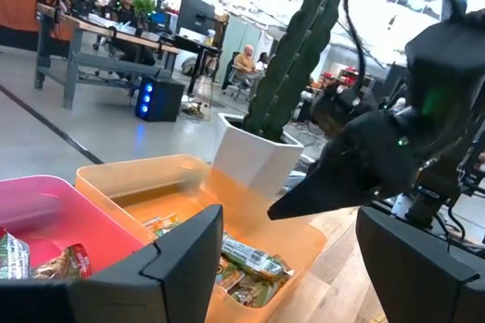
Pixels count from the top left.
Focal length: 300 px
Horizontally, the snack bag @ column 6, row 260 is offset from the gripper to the left.
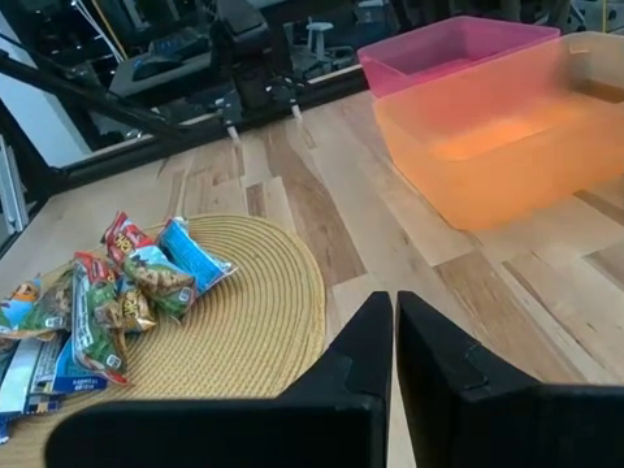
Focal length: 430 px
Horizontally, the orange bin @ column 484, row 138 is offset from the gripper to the right.
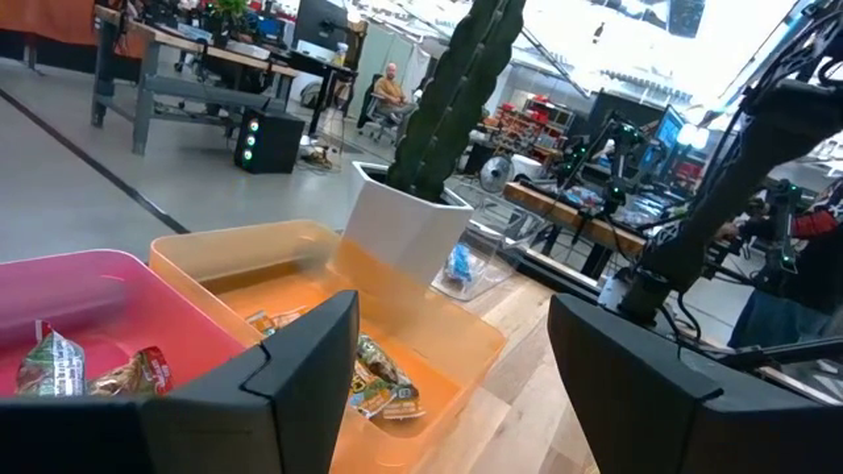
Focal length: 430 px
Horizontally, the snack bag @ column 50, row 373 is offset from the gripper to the left.
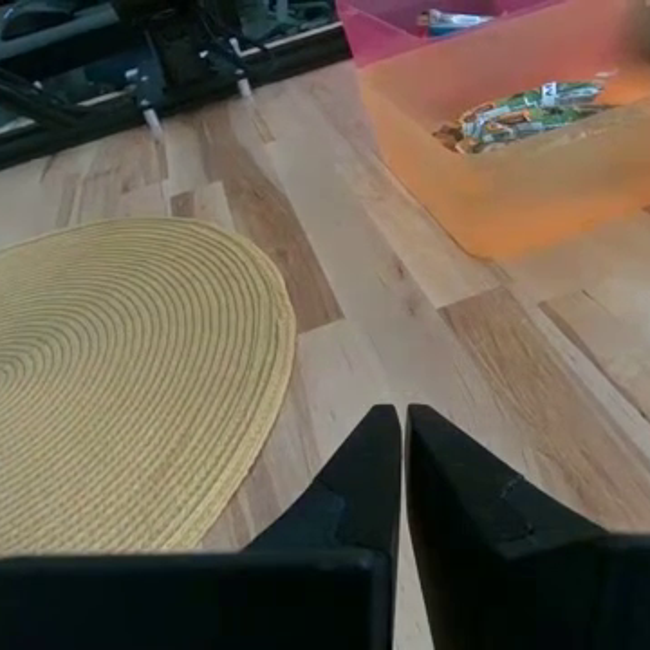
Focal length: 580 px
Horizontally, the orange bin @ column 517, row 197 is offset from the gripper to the right.
